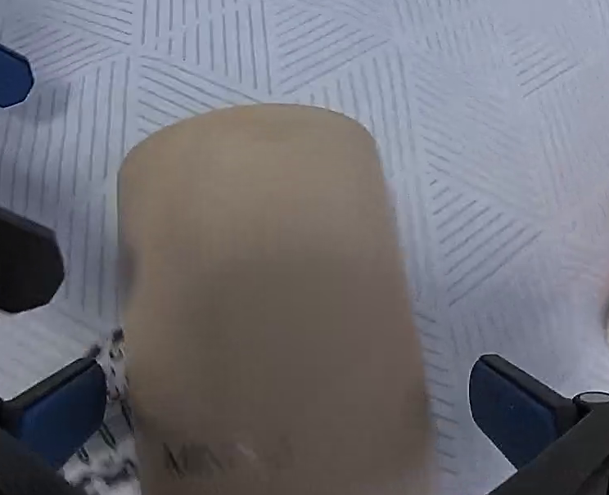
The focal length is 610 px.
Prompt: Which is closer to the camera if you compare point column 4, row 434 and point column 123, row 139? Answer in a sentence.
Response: That's point column 4, row 434.

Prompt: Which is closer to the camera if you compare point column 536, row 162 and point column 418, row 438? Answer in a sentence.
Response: That's point column 418, row 438.

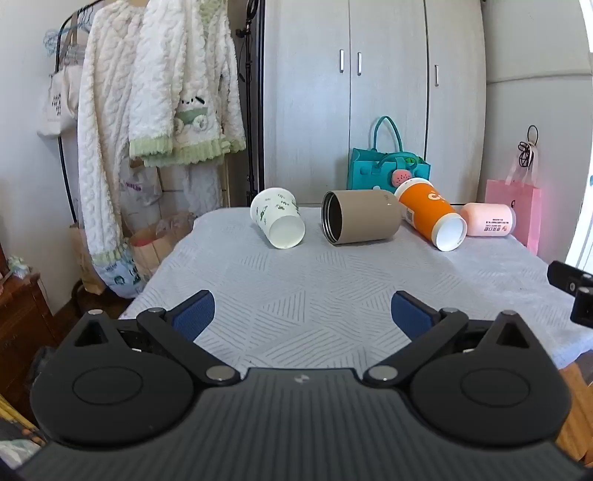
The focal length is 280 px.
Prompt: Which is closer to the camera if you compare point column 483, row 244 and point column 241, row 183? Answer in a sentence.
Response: That's point column 483, row 244.

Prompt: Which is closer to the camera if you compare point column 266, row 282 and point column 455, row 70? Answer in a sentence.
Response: That's point column 266, row 282.

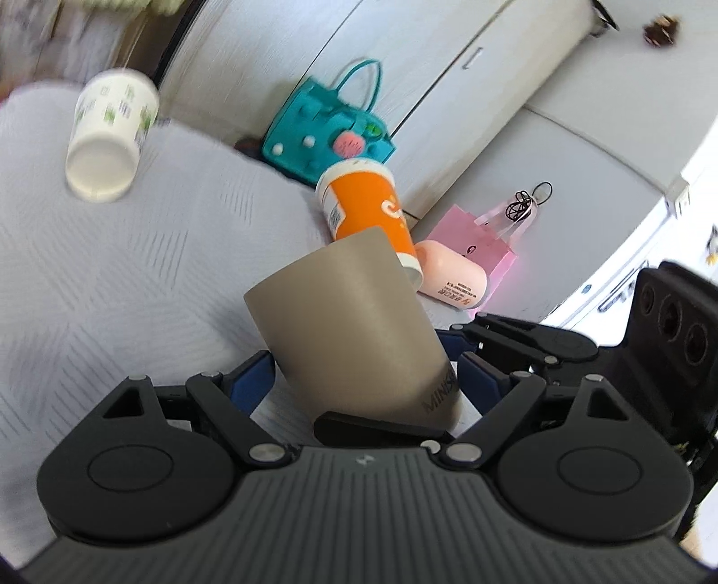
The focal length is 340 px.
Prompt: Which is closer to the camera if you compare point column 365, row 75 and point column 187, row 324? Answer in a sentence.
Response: That's point column 187, row 324.

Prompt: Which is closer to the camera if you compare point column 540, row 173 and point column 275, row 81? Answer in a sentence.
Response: That's point column 275, row 81.

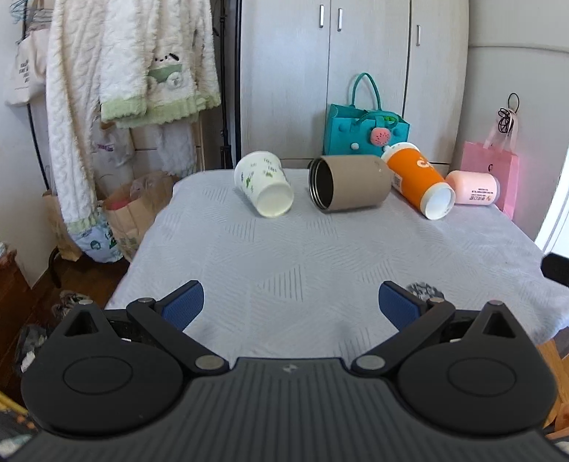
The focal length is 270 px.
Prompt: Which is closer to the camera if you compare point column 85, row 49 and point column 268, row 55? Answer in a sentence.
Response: That's point column 85, row 49.

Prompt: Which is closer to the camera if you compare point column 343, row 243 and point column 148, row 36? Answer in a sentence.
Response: That's point column 343, row 243.

